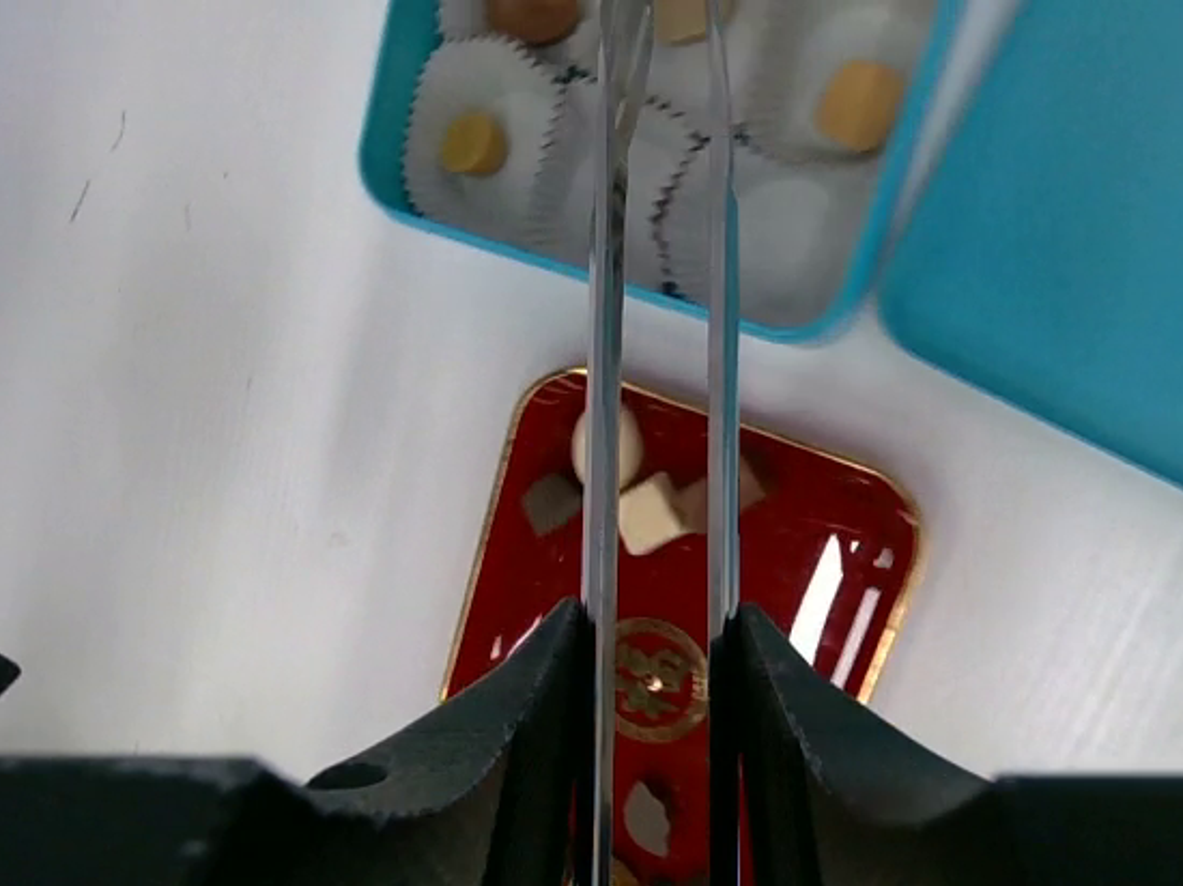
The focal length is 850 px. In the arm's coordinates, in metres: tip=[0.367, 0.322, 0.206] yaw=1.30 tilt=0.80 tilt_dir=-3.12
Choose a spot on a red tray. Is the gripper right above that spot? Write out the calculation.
Red tray: pixel (831, 538)
Spot straight below the gripper: (802, 508)
Offset right in the image ≈ 0.010 m
Offset up in the image ≈ -0.012 m
Image right, in the arm's axes = (cos(yaw), sin(yaw)) = (cos(1.30), sin(1.30)) = (0.267, 0.964)
Image up, in the arm's axes = (-sin(yaw), cos(yaw)) = (-0.964, 0.267)
Move = offset right · image right + offset up · image up = 0.010 · (0.267, 0.964) + (-0.012) · (-0.964, 0.267) = (0.014, 0.006) m
New position = tip + move = (0.367, 0.322) + (0.014, 0.006) = (0.381, 0.328) m
Distance to move = √(0.014² + 0.006²) = 0.015 m
Lined up (within 0.02 m)? 0.015 < 0.02, so yes
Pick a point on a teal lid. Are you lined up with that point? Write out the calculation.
Teal lid: pixel (1128, 256)
Spot straight below the gripper: (802, 508)
Offset right in the image ≈ 0.109 m
Offset up in the image ≈ 0.090 m
Image right, in the arm's axes = (cos(yaw), sin(yaw)) = (cos(1.30), sin(1.30)) = (0.267, 0.964)
Image up, in the arm's axes = (-sin(yaw), cos(yaw)) = (-0.964, 0.267)
Move = offset right · image right + offset up · image up = 0.109 · (0.267, 0.964) + 0.090 · (-0.964, 0.267) = (-0.058, 0.129) m
New position = tip + move = (0.367, 0.322) + (-0.058, 0.129) = (0.309, 0.451) m
Distance to move = √((-0.058)² + 0.129²) = 0.141 m
Lined up (within 0.02 m)? 0.141 ≥ 0.02, so no
